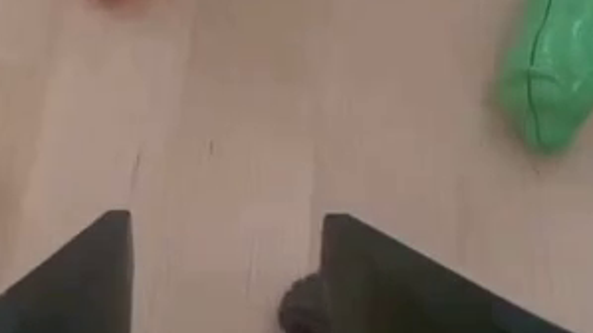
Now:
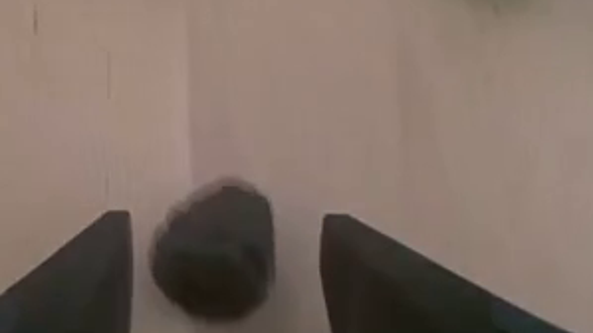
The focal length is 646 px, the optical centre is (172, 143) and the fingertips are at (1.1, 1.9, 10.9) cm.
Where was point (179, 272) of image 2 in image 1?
[297, 323]
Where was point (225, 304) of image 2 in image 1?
out of view
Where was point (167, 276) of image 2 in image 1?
[290, 322]
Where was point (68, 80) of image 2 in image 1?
[230, 185]
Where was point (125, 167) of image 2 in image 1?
[264, 247]
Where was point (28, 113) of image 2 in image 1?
[202, 205]
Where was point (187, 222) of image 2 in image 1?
[306, 288]
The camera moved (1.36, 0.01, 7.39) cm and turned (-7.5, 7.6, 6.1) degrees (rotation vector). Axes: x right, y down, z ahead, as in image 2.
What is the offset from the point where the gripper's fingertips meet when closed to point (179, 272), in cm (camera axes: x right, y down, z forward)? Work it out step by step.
In image 1: (297, 323)
Lens distortion: small
With the camera's turn undone = (297, 323) rotated by (7.5, -7.6, -6.1) degrees = (221, 223)
Shift in y = 223 - 272 = -49 px
Pixels from centre = 223 - 143 = 80 px
Depth = (focal length * move down - pixels from centre * move ahead) / shift = (646 * 0.01 - 80 * 7.39) / (-49) = (6.46 - 591.2) / (-49) = -584.74 / (-49) = 11.9 cm
Right of the camera = (x - centre x) * depth / focal length = (179 - 172) * 11.9 / 646 = 0.1 cm
Down from the camera = (y - centre y) * depth / focal length = (272 - 143) * 11.9 / 646 = 2.4 cm
Offset = (right, down, depth) - fingertips = (0.1, 2.4, 11.9) - (1.1, 1.9, 10.9) = (-1.0, 0.5, 1.0) cm
Is that point where the fingertips would close? maybe
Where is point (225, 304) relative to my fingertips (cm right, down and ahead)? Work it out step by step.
In image 1: out of view, so can't triangulate
Depth by eye ≈ 11.7 cm
Right of the camera = (x - centre x) * depth / focal length = (225 - 172) * 11.7 / 646 = 1.0 cm
Down from the camera = (y - centre y) * depth / focal length = (304 - 143) * 11.7 / 646 = 2.9 cm
Offset = (right, down, depth) - fingertips = (1.0, 2.9, 11.7) - (1.1, 1.9, 10.9) = (-0.1, 1.0, 0.8) cm
Is that point where the fingertips would close? maybe
